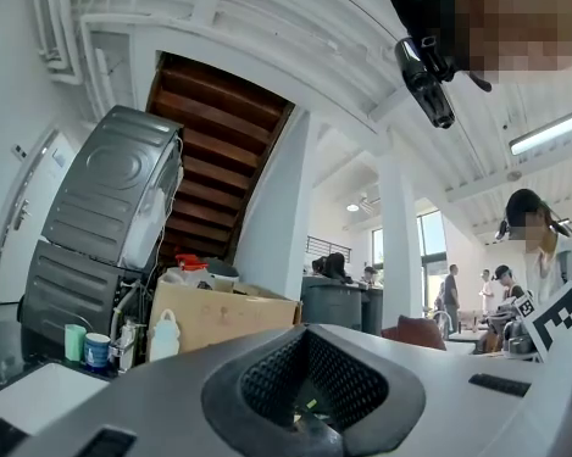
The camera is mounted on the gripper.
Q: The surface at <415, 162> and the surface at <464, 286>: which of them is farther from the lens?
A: The surface at <464, 286> sits farther back.
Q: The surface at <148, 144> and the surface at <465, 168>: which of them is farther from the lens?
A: The surface at <465, 168> sits farther back.
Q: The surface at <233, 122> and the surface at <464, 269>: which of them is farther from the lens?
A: The surface at <464, 269> sits farther back.
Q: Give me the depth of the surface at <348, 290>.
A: 1.24 meters from the camera.
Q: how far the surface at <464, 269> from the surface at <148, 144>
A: Somewhere around 5.51 meters.
